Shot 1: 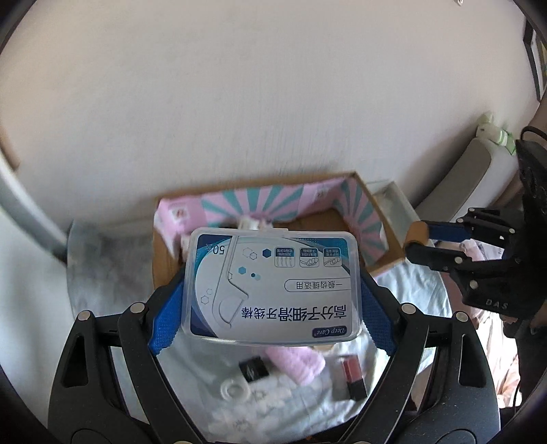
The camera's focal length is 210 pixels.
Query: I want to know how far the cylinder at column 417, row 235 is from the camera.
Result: 13.2 centimeters.
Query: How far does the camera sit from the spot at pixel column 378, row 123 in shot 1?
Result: 26.9 centimeters.
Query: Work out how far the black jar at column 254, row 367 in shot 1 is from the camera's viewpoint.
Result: 22.3 centimeters.
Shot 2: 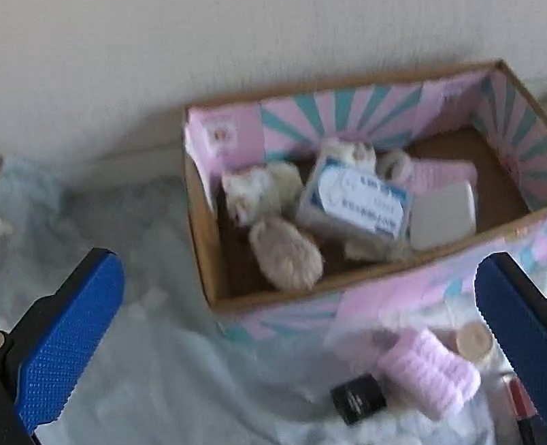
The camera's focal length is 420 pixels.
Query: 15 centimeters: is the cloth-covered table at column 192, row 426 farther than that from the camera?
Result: Yes.
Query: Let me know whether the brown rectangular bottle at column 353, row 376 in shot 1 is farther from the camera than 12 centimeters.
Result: Yes.
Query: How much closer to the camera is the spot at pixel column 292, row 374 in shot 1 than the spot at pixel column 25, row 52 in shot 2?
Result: 5.1 centimeters.
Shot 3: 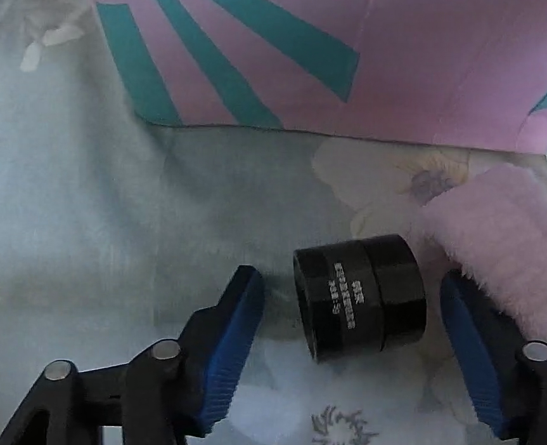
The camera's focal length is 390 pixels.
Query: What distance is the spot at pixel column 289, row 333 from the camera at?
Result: 12.5 centimeters.
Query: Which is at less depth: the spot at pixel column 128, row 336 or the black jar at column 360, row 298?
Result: The black jar at column 360, row 298.
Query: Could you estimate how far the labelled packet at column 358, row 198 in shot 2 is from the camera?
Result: 33.3 centimeters.
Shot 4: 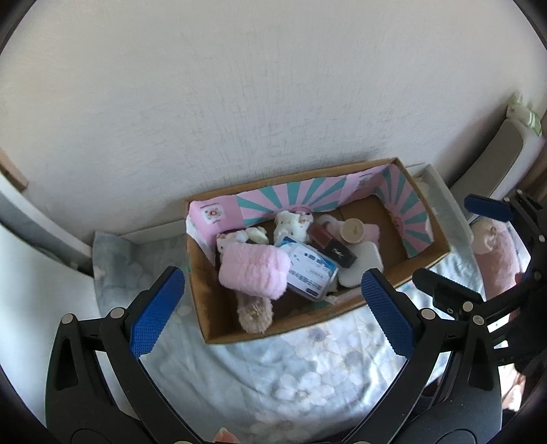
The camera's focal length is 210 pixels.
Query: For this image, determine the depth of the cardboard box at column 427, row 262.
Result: 22.1 centimeters.
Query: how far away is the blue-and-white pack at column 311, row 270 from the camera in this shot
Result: 25.1 centimeters.
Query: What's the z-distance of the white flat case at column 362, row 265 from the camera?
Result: 25.5 centimeters.
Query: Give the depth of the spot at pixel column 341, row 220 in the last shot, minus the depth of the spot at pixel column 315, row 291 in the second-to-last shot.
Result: 22.6 centimeters.
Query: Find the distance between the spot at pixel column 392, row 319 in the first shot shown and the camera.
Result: 6.5 centimeters.
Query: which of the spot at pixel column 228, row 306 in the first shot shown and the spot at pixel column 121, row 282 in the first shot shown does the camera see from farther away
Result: The spot at pixel column 121, row 282 in the first shot shown.
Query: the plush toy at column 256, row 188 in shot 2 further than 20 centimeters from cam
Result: Yes.
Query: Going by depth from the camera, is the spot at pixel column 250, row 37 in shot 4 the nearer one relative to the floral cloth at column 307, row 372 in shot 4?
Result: Yes.
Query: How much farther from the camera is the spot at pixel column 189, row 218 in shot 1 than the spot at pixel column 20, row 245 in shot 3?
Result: 16.2 centimeters.
